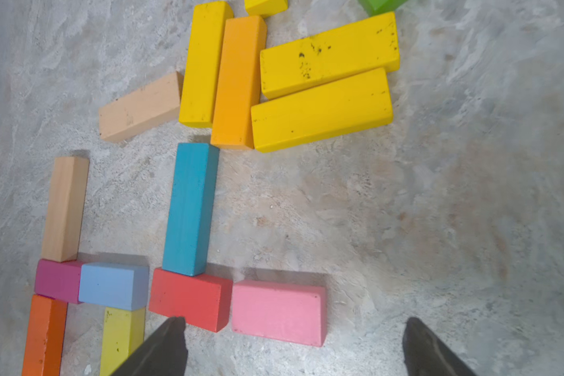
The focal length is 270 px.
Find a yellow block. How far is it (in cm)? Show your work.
Pixel: (356, 47)
Edge pixels: (261, 71), (397, 40)
Size in the image = √((397 − 261)² + (71 − 40)²) = 139 px
Real size ≈ 9.1 cm
Distance = focal length × real size / size in the image = 270 × 9.1 / 139 = 17.7 cm
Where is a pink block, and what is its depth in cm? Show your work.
Pixel: (277, 311)
Edge pixels: (231, 308), (326, 317)
Size in the image = √((326 − 231)² + (317 − 308)²) = 95 px
Real size ≈ 6.2 cm
Distance = focal length × real size / size in the image = 270 × 6.2 / 95 = 17.6 cm
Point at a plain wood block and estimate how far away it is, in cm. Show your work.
Pixel: (70, 167)
Edge pixels: (47, 206), (82, 211)
Size in the image = √((82 − 47)² + (211 − 206)²) = 35 px
Real size ≈ 3.2 cm
Distance = focal length × real size / size in the image = 270 × 3.2 / 35 = 24.7 cm
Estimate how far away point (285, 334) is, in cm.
16.2
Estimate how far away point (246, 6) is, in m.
0.202
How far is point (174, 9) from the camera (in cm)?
24.9
